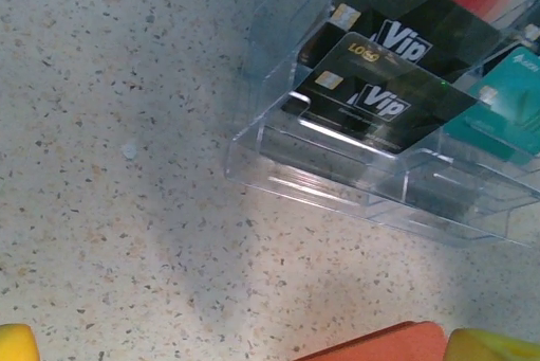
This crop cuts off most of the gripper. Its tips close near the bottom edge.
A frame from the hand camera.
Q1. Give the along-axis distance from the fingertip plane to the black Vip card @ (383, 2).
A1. 127 mm.

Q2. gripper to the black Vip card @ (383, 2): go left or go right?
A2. Right.

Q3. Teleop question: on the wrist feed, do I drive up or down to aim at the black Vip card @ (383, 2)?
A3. Up.

